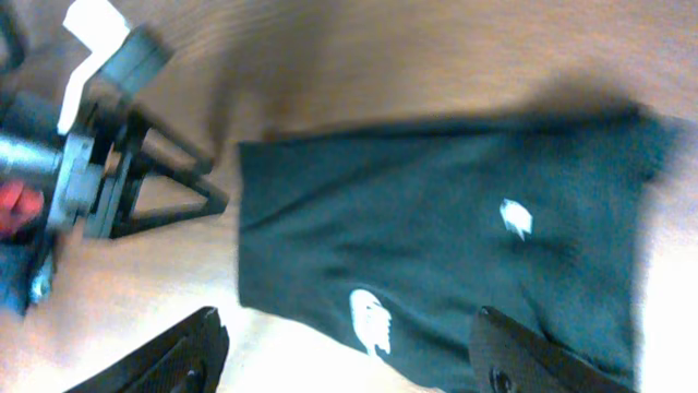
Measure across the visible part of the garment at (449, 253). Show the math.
Actual span ≈ 28.2 cm
Opposite edges: (239, 260), (635, 247)
Span in pixels = √((635 − 239)² + (260 − 247)²) = 396 px
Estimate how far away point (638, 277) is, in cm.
18.2
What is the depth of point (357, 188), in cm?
25.0
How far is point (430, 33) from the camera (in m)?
0.228
